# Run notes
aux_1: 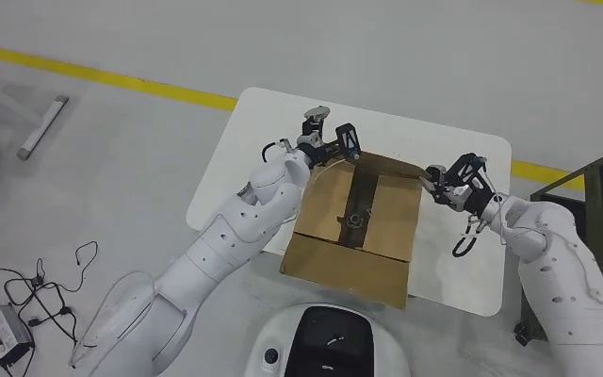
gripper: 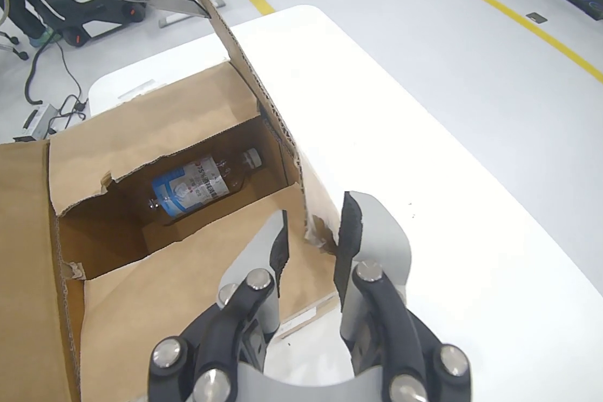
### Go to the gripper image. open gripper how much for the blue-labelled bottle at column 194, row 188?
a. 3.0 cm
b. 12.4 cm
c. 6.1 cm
c

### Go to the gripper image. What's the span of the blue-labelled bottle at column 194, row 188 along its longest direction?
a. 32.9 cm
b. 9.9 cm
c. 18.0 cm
c

